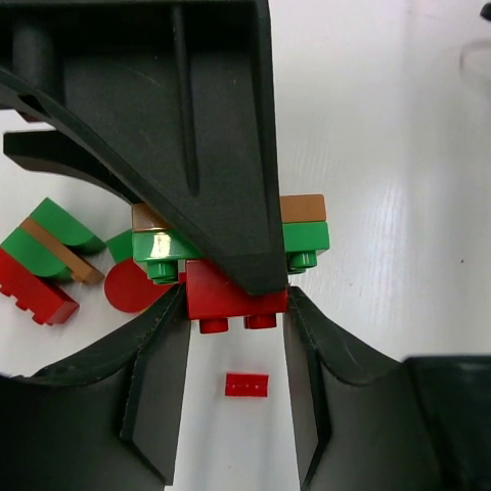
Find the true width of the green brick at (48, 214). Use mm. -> 19 mm
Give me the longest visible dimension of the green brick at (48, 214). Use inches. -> 2.0 in
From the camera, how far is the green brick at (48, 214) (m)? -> 0.290 m
